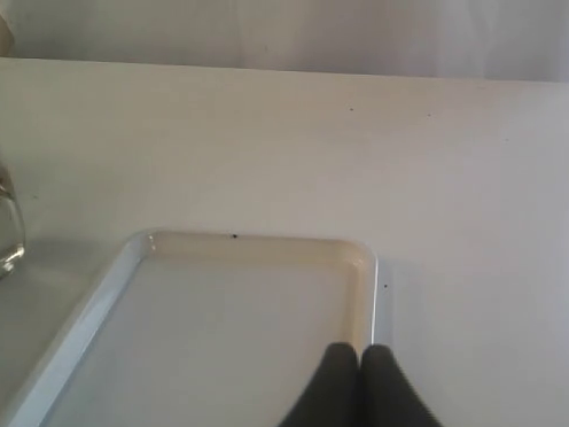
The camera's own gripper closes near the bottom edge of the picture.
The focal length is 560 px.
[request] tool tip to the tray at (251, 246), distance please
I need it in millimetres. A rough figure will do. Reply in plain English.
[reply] About 303 millimetres from the tray at (251, 246).
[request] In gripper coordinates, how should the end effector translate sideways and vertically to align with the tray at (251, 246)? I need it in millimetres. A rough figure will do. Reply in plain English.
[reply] It's 71 millimetres to the left and 66 millimetres down in the gripper's frame.
